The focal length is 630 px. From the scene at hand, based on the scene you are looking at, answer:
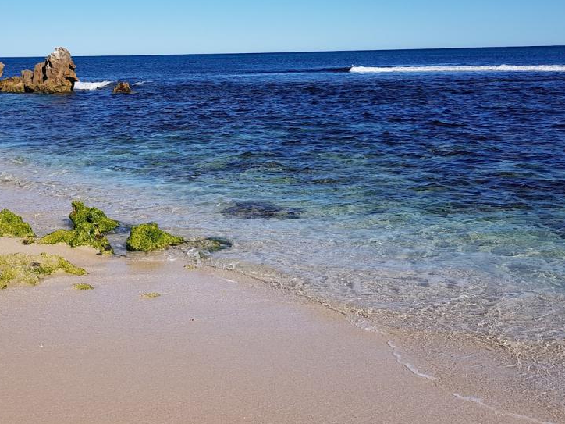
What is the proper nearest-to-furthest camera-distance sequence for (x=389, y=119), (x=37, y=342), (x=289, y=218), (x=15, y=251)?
(x=37, y=342)
(x=15, y=251)
(x=289, y=218)
(x=389, y=119)

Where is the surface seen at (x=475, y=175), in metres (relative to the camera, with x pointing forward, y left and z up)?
(13.71, -4.01, 0.77)

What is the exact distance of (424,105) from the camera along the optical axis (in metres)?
31.0

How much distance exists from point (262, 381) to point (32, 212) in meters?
7.12

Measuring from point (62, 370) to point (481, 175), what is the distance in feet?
35.9

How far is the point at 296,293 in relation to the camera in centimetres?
676

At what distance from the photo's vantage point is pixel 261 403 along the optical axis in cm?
434

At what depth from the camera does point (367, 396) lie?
457 centimetres

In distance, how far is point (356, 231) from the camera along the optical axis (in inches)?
367

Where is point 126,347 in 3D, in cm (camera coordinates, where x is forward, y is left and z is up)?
(511, 129, -111)

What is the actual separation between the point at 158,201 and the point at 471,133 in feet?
40.3

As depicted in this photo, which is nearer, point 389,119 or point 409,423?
point 409,423

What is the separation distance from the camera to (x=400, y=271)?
298 inches

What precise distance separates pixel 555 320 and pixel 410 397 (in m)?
2.37

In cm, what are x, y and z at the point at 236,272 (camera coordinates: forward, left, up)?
(739, 54, -71)

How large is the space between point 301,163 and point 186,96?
87.4ft

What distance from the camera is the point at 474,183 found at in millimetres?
12893

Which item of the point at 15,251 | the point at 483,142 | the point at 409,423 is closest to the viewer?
the point at 409,423

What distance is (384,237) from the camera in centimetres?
902

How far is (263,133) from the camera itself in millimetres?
21532

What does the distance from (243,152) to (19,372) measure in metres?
13.0

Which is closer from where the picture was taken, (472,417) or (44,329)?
(472,417)

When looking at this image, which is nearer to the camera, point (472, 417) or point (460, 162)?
point (472, 417)
